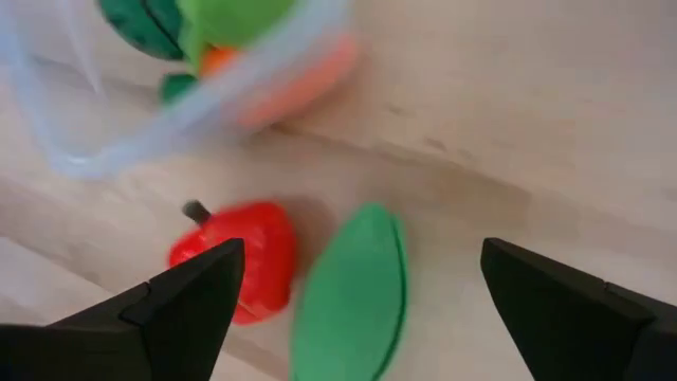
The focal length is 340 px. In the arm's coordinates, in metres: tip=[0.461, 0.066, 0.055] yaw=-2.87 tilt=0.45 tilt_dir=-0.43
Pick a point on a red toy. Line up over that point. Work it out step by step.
Red toy: pixel (269, 258)
Spot straight below the gripper: (386, 234)
Gap right in the image ≈ -0.049 m
Gap up in the image ≈ -0.013 m
Image right, in the arm's axes = (cos(yaw), sin(yaw)) = (cos(-2.87), sin(-2.87)) = (-0.963, -0.268)
Image up, in the arm's axes = (-sin(yaw), cos(yaw)) = (0.268, -0.963)
Move = gap right · image right + gap up · image up = -0.049 · (-0.963, -0.268) + (-0.013) · (0.268, -0.963) = (0.044, 0.026) m
Target = tip + move = (0.461, 0.066) + (0.044, 0.026) = (0.505, 0.092) m
Length of the move = √(0.044² + 0.026²) = 0.051 m
Already lined up (within 0.02 m)? 0.051 ≥ 0.02, so no
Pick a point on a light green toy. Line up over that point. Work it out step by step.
Light green toy: pixel (354, 291)
Spot straight below the gripper: (386, 234)
Gap right in the image ≈ -0.012 m
Gap up in the image ≈ -0.023 m
Image right, in the arm's axes = (cos(yaw), sin(yaw)) = (cos(-2.87), sin(-2.87)) = (-0.963, -0.268)
Image up, in the arm's axes = (-sin(yaw), cos(yaw)) = (0.268, -0.963)
Move = gap right · image right + gap up · image up = -0.012 · (-0.963, -0.268) + (-0.023) · (0.268, -0.963) = (0.005, 0.025) m
Target = tip + move = (0.461, 0.066) + (0.005, 0.025) = (0.466, 0.091) m
Length of the move = √(0.005² + 0.025²) = 0.025 m
Already lined up (within 0.02 m)? 0.025 ≥ 0.02, so no
